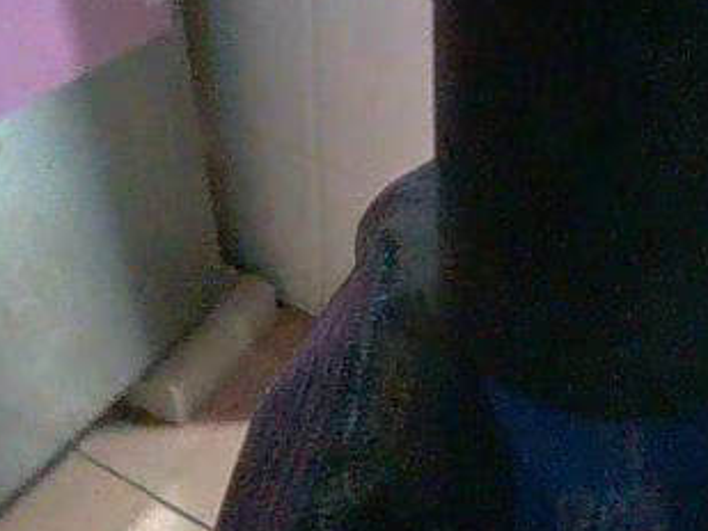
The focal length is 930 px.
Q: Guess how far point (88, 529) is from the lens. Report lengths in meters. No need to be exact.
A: 1.03 meters
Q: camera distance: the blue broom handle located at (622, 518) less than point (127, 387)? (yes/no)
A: yes
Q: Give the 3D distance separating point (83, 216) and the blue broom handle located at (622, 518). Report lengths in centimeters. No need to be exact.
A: 87 centimeters
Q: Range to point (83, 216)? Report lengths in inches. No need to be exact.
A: 35 inches
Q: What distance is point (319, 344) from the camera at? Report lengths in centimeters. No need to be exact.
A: 7 centimeters
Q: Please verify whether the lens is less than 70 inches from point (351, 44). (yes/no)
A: yes
